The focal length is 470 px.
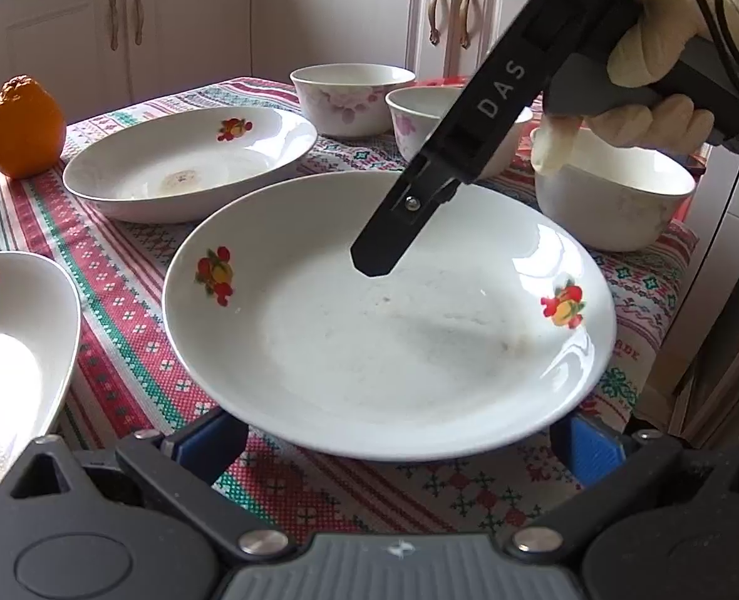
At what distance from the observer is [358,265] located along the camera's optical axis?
0.590 ft

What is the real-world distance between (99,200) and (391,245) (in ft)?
0.572

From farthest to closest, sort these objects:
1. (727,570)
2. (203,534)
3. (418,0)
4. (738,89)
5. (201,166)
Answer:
(418,0)
(201,166)
(738,89)
(203,534)
(727,570)

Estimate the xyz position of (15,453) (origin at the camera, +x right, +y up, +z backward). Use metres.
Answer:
(-0.135, -0.058, -0.131)

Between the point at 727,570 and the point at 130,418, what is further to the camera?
the point at 130,418

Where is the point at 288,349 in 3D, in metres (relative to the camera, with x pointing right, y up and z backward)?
(-0.032, -0.019, -0.181)

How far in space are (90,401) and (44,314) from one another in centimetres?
5.1

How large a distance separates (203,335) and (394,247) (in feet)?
0.251

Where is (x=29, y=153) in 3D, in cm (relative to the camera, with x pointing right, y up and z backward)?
(-30.3, 12.7, -31.5)

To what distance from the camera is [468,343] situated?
0.183 m

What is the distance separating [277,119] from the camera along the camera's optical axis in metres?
0.351

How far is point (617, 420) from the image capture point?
0.164 m

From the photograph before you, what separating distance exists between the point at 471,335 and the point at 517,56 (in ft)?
0.358

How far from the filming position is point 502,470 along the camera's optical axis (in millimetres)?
148

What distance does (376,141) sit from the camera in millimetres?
384

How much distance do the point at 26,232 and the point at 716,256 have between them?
0.961 m

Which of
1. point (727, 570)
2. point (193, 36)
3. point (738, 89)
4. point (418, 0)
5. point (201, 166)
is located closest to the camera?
point (727, 570)

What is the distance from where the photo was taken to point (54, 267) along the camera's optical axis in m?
0.177

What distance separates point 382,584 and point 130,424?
0.138m

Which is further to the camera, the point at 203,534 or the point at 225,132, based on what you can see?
the point at 225,132

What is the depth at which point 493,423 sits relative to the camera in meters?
0.145

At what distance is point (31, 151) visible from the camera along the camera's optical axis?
31.6 centimetres

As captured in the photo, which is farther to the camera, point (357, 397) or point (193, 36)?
point (193, 36)
